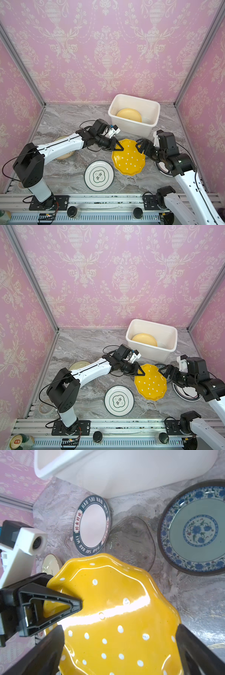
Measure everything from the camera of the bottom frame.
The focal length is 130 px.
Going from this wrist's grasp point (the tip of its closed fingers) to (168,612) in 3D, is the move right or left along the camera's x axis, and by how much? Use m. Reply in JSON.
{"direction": "right", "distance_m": 0.055}

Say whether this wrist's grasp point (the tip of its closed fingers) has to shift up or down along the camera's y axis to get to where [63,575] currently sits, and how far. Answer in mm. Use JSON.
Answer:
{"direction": "up", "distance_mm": 32}

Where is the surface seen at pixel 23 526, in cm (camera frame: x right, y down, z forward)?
(-11.9, -4.4, 17.3)

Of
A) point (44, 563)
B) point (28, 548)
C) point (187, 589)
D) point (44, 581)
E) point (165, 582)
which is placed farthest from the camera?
point (44, 563)

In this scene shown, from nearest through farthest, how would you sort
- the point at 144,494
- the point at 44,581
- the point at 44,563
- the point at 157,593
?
the point at 157,593, the point at 44,581, the point at 144,494, the point at 44,563

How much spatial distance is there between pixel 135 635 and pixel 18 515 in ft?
3.087

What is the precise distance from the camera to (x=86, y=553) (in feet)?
1.396

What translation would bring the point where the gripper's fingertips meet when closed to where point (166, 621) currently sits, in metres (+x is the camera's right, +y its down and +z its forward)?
(0.053, 0.011, 0.039)

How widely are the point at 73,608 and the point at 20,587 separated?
0.074 metres

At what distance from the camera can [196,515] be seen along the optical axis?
22.7 cm

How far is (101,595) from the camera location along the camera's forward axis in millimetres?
174

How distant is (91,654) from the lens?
19.0 cm

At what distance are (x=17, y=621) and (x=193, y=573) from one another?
0.921ft

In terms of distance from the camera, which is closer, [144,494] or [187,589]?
[187,589]

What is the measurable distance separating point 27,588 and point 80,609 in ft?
0.248

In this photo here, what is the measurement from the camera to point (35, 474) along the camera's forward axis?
0.628 m

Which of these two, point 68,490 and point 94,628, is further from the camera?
point 68,490

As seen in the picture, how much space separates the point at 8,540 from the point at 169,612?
0.216 metres

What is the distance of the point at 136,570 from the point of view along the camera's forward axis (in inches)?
5.64

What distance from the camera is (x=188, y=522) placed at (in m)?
0.235

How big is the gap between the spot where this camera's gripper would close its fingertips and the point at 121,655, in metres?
0.101

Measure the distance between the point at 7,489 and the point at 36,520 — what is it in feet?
0.630

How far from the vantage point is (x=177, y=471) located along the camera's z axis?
0.709ft

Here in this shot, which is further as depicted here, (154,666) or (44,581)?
(44,581)

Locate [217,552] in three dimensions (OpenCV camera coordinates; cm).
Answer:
(17.8, -1.6, 20.5)

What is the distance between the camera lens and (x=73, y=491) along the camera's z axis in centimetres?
50.1

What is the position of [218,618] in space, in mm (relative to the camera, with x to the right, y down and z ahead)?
(181, 89, 208)
